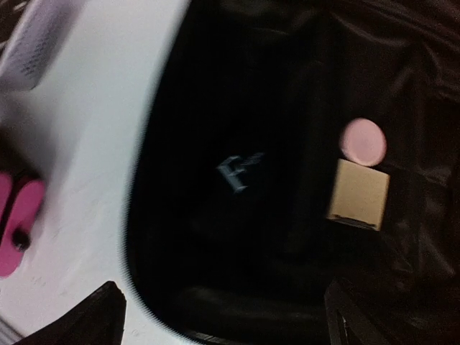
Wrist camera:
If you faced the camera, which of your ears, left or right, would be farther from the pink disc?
right
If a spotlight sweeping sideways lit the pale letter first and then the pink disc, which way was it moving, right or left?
right
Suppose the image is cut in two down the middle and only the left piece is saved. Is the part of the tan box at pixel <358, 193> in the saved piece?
no
